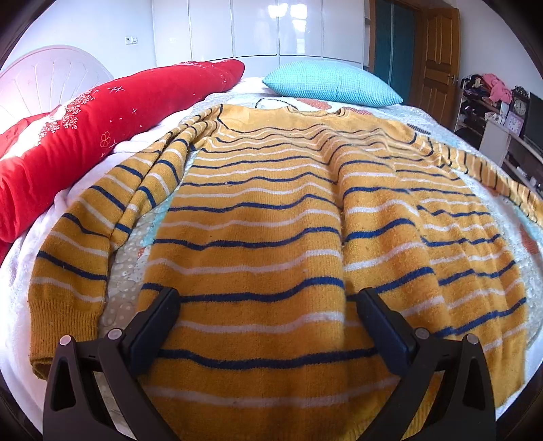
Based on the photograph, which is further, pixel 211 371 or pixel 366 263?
pixel 366 263

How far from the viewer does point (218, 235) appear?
5.96 inches

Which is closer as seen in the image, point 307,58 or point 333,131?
point 333,131

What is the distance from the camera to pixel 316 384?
0.07 m

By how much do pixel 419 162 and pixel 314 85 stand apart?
1.339 ft

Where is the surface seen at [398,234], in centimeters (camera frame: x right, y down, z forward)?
(8.8, 0.5, 12.2)

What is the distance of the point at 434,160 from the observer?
24.7cm

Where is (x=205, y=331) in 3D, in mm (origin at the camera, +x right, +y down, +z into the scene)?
(-35, 57, 100)

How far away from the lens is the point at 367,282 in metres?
0.12

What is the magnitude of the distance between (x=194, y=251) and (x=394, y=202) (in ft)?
0.51

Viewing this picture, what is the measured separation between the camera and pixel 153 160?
195 mm

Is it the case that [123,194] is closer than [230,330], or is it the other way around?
[230,330]

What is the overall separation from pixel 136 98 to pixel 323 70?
506 mm

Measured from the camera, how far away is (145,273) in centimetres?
12.7

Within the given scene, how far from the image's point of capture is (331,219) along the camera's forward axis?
0.15 meters

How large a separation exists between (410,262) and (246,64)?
2.19 metres

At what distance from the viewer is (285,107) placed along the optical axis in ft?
1.39

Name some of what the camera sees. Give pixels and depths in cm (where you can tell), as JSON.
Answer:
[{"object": "striped sweater", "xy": [272, 237], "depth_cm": 14.8}, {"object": "clock", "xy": [519, 107]}, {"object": "red bolster", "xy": [102, 132], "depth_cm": 28.5}, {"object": "blue pillow", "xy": [329, 83], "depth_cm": 47.7}]
